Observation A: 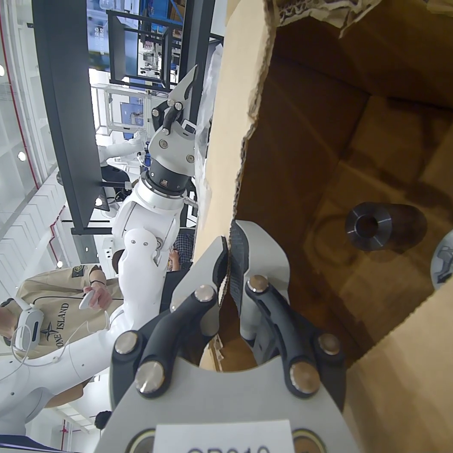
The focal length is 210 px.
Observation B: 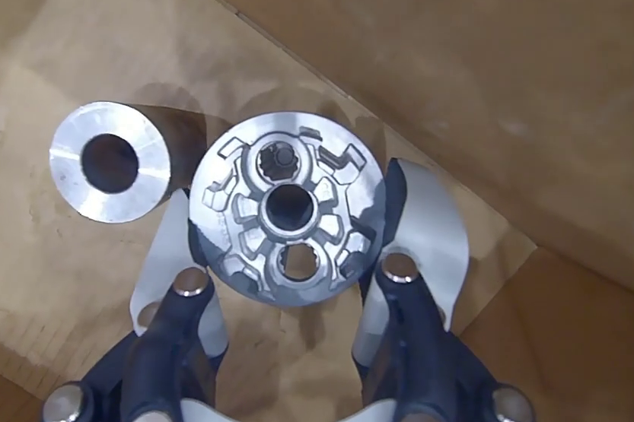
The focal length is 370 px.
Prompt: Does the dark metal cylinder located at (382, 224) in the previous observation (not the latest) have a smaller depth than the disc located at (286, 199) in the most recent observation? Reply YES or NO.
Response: NO

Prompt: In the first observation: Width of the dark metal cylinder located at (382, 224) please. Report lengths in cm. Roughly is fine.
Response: around 4cm

